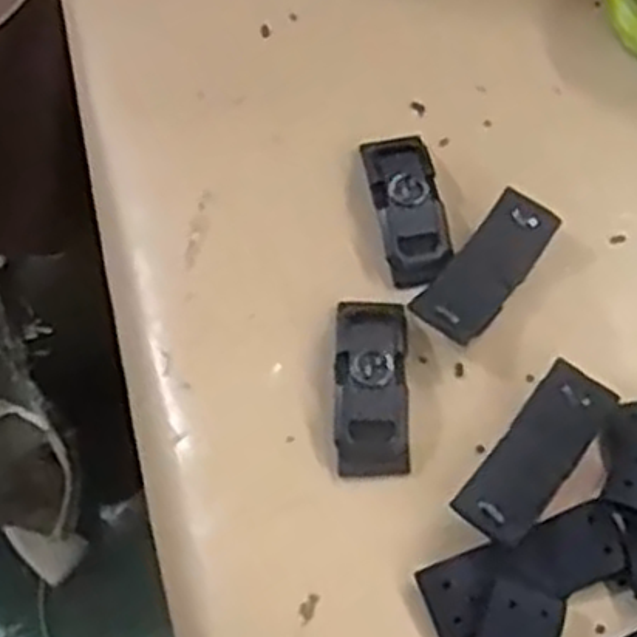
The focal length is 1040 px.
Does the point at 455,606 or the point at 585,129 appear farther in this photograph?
the point at 585,129

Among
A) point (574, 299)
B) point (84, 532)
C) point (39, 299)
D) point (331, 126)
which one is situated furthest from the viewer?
point (84, 532)

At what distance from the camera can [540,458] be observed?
1.154ft

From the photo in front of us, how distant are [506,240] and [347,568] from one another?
0.438 feet

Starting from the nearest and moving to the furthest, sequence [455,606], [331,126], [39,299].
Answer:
1. [455,606]
2. [331,126]
3. [39,299]

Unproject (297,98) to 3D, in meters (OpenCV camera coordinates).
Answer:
(-0.009, -0.093, 0.436)

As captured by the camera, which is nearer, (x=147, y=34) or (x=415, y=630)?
(x=415, y=630)

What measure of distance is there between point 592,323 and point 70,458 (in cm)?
61.9

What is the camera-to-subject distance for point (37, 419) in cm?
86.0

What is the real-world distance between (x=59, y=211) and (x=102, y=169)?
0.251 meters

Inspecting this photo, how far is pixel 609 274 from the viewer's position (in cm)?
39.1

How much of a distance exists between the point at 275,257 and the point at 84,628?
74.1cm

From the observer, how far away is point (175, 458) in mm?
365

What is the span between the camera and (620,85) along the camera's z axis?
43.6 centimetres

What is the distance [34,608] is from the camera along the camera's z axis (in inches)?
41.07

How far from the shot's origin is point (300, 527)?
0.352m

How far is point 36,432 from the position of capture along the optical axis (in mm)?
866

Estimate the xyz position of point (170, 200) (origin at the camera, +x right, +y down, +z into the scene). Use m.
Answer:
(-0.058, -0.047, 0.415)

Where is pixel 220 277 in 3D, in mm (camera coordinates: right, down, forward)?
(-37, -16, 397)

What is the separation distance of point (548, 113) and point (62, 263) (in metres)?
0.507

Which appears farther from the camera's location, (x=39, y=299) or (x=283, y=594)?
(x=39, y=299)

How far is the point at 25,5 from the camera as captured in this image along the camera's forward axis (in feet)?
1.757

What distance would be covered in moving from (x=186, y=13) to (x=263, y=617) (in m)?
0.262
